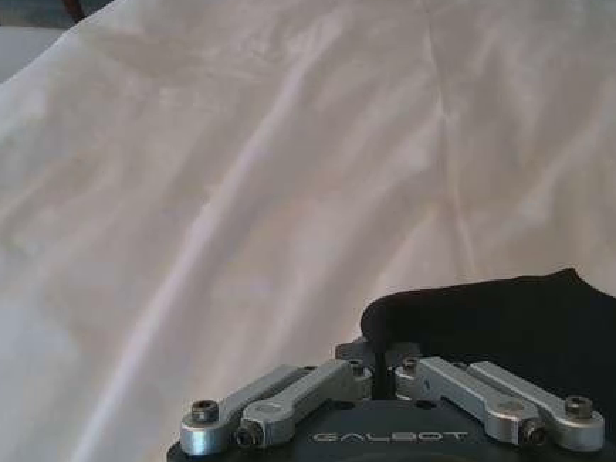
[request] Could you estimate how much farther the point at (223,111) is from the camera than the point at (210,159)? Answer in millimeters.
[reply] 81 mm
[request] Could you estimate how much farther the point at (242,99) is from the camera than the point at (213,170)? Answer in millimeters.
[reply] 124 mm
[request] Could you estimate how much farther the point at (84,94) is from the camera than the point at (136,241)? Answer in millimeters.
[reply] 162 mm
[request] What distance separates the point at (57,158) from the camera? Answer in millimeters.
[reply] 475 mm
